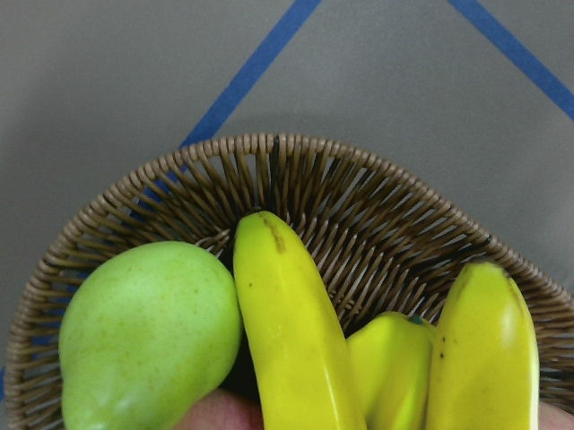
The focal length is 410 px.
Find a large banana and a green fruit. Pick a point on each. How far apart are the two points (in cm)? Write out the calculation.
Large banana: pixel (298, 345), depth ≈ 15.2 cm
Green fruit: pixel (150, 331), depth ≈ 14.6 cm
Offset in the image plane ≈ 5.3 cm
Depth offset = 15.2 - 14.6 = 0.6 cm
Total distance = sqrt(offset in the image plane^2 + depth offset^2) = sqrt(5.3^2 + 0.6^2) = 5.3 cm
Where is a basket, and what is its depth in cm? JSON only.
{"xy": [389, 244], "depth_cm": 21.1}
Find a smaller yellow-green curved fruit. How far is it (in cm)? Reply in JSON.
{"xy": [391, 348], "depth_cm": 17.4}
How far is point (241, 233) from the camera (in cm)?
18.3
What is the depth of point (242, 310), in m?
0.165
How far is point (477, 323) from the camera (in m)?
0.147
